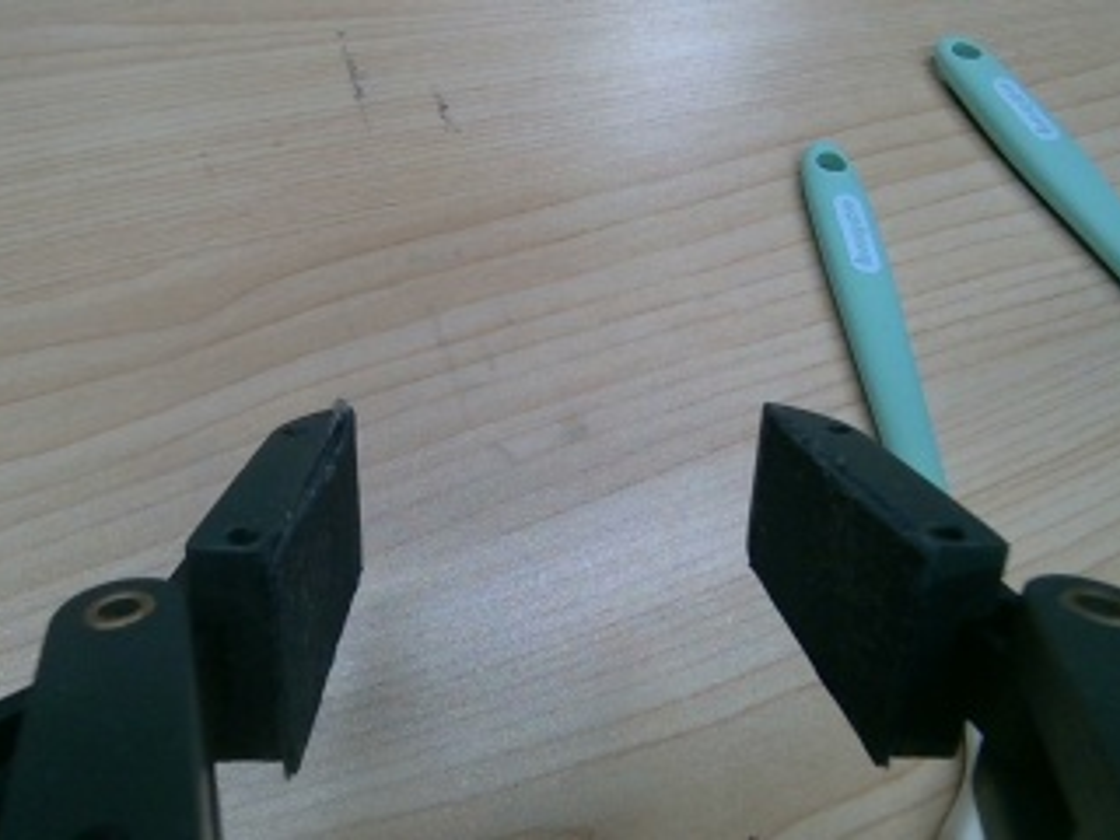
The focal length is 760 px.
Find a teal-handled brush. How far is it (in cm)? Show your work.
Pixel: (1027, 134)
Edges: (1070, 225), (1111, 187)
Span in the image = √((1111 − 1070)² + (225 − 187)²) = 56 px
Actual span ≈ 1.5 cm
Depth = focal length × actual span / span in the image = 760 × 1.5 / 56 = 20.4 cm
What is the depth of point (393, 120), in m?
0.204
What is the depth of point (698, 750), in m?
0.134
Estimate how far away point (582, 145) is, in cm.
20.2
